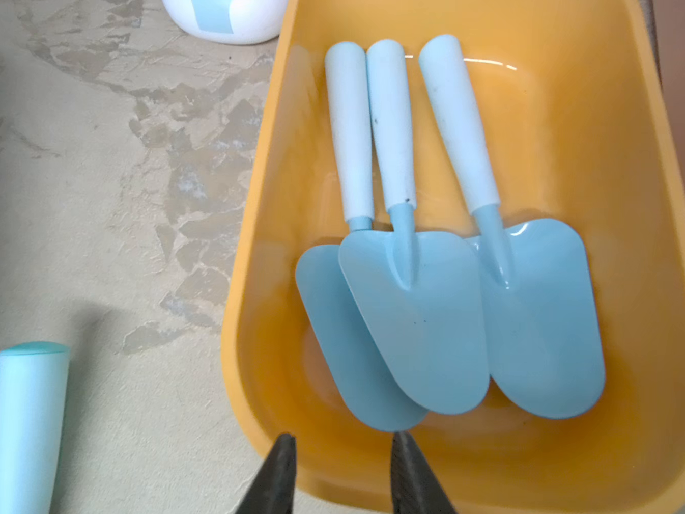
Suppose the picture is drawn on a screen starting at its top row. Which shows up first, the pale blue handle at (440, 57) or the pale blue shovel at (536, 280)?
the pale blue handle
Pulling the pale blue shovel toward the side edge of the photo it's farthest from: left or right?
left
